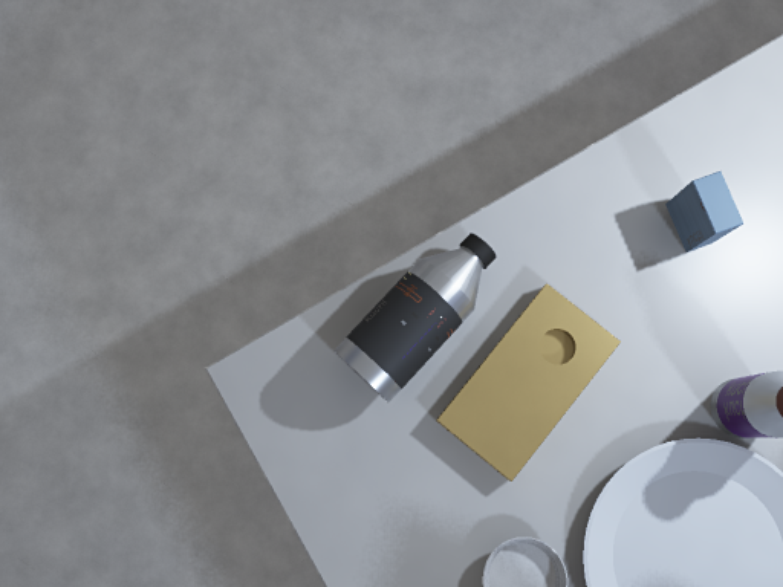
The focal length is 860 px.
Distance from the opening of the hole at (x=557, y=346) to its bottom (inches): 0.4 in
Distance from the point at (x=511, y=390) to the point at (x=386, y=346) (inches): 4.6 in
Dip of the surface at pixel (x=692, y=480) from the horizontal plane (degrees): 0°
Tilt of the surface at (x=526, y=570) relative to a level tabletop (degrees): 0°
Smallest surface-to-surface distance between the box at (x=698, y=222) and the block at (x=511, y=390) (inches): 4.1 in
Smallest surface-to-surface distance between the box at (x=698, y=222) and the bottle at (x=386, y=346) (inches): 6.4 in
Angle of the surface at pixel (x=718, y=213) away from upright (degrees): 89°
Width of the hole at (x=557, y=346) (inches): 1.2 in
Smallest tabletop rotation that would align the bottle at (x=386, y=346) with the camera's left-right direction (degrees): 47°
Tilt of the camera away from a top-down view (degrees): 10°
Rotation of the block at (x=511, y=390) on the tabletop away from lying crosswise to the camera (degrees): 51°
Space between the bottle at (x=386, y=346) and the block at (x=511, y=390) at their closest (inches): 1.3 in
